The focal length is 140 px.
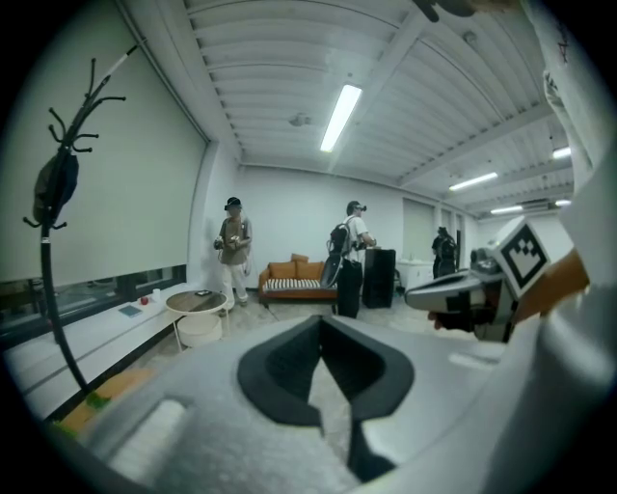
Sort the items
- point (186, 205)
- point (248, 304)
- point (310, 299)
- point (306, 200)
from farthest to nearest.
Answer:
1. point (306, 200)
2. point (310, 299)
3. point (248, 304)
4. point (186, 205)

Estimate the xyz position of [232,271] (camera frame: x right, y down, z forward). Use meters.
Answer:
(-1.191, 0.425, 1.886)

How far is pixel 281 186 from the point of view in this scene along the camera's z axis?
2.950 m

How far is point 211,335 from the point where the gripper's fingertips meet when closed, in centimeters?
156.7

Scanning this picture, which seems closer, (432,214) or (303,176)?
(303,176)

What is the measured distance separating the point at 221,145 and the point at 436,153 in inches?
149.30

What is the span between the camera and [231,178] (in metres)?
2.502

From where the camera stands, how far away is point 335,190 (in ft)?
10.279

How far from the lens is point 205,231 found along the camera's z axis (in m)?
1.816

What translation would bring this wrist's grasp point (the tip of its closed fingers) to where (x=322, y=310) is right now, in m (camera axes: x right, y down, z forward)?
(0.093, 1.047, 2.096)

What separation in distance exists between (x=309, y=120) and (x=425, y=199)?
3.888 meters

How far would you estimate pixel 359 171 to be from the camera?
121.78 inches

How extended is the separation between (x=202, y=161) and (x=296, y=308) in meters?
2.749

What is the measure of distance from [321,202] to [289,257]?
53.25 inches

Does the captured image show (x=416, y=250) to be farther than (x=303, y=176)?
Yes

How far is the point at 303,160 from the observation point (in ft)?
9.423

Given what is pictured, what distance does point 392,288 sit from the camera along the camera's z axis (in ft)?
7.735

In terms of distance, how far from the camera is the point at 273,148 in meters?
2.504

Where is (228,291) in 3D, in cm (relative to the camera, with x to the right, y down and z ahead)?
(-127.5, 72.4, 185.1)

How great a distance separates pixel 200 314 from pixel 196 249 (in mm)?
1168

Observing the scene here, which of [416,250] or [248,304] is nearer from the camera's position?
[248,304]

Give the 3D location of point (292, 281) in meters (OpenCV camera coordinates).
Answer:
(-0.416, 0.696, 2.495)

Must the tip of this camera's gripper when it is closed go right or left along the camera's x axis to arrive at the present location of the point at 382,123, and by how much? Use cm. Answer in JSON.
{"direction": "right", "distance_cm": 96.6}

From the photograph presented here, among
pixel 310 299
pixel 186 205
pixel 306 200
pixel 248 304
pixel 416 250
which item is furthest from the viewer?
pixel 416 250

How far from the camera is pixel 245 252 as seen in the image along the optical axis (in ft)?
6.387

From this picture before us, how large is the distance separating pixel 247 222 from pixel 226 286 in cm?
97.8

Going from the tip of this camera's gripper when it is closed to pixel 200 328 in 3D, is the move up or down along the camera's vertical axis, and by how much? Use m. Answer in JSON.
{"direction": "down", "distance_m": 0.753}
